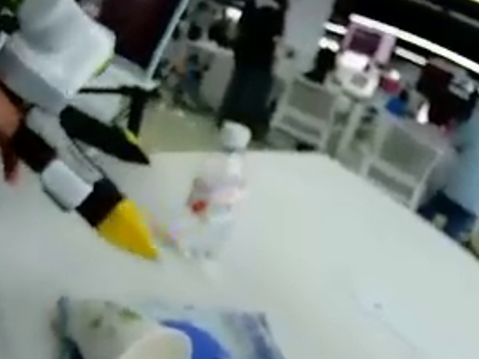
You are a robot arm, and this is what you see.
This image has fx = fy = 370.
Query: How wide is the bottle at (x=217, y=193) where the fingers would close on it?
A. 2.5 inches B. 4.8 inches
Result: A
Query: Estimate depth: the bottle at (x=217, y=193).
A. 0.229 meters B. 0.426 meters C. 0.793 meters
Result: B
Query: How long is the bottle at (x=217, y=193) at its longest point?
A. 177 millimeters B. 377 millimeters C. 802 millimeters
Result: A
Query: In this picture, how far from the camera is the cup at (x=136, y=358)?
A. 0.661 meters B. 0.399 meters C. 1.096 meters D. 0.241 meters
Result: D
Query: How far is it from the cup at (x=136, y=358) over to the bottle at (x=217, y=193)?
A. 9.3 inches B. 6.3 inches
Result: A
